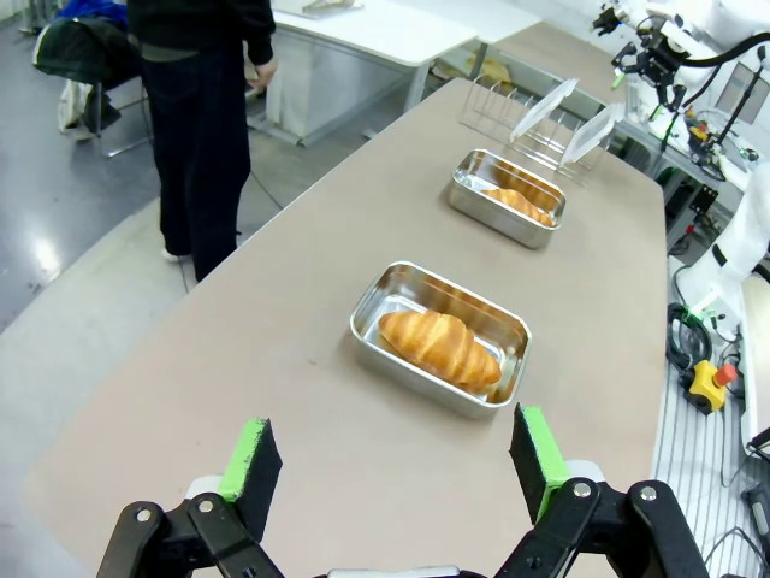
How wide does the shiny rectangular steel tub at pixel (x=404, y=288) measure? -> roughly 126 millimeters
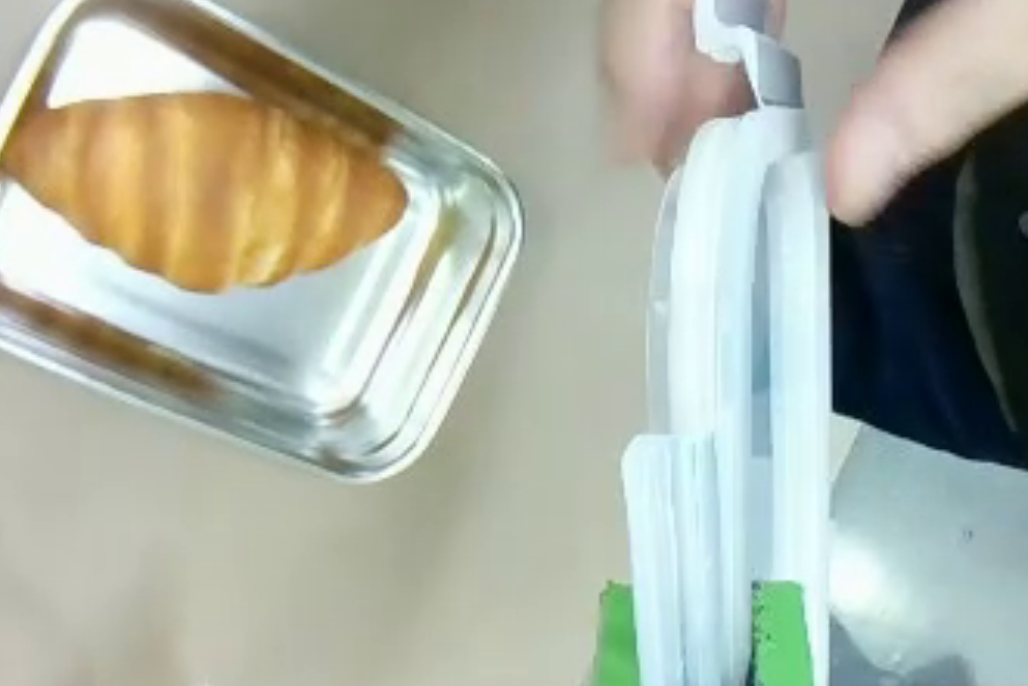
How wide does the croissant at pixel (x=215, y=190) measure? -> roughly 67 millimeters
